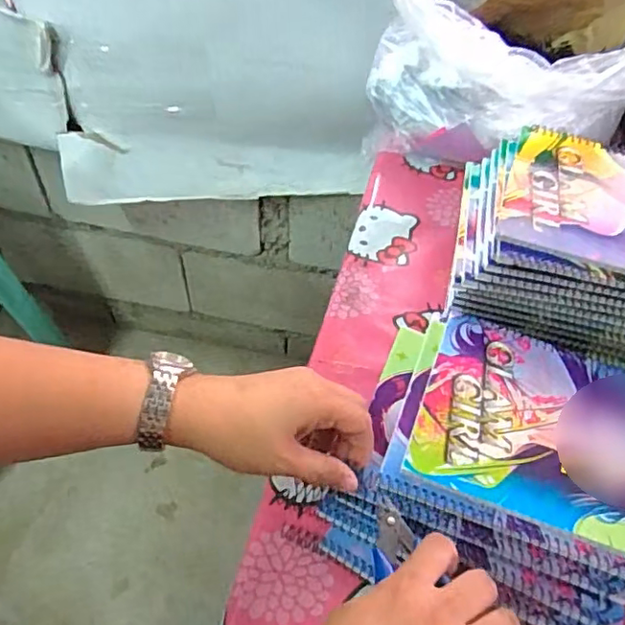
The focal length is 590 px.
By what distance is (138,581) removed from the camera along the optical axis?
3.509ft

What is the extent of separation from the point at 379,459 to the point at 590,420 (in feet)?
0.51

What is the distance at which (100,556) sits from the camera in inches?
42.80

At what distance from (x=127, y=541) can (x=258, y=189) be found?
26.97 inches

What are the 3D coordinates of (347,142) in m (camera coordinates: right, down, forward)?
(0.054, -0.258, 0.898)

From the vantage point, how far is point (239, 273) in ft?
3.81

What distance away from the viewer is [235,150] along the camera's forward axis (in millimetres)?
925

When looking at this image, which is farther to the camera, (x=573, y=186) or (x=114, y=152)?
(x=114, y=152)

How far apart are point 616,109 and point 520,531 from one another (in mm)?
441

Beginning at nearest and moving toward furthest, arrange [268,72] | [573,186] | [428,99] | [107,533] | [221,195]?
[573,186] < [428,99] < [268,72] < [221,195] < [107,533]

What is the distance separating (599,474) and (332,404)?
0.627 ft

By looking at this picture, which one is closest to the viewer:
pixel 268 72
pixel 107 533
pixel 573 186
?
pixel 573 186

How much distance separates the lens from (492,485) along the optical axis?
387 millimetres

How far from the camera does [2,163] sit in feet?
3.46

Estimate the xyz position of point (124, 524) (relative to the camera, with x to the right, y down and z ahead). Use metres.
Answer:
(-0.350, 0.396, 1.119)

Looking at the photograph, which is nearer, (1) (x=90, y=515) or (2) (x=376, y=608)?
(2) (x=376, y=608)

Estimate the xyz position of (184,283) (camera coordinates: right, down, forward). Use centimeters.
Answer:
(-25.3, -5.8, 119.3)

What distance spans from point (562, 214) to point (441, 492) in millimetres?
239

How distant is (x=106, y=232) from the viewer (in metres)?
1.14

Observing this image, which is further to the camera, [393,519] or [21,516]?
[21,516]

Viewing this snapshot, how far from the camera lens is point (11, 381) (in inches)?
13.37

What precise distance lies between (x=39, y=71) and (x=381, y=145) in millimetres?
517

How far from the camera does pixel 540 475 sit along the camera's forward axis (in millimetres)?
392
